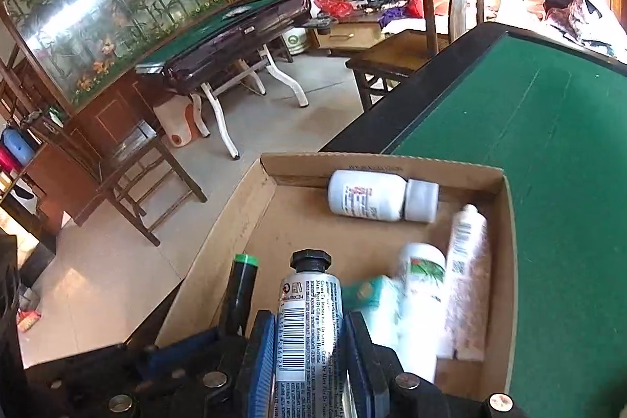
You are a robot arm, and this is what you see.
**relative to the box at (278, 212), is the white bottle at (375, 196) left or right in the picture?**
right

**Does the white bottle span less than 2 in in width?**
Yes.

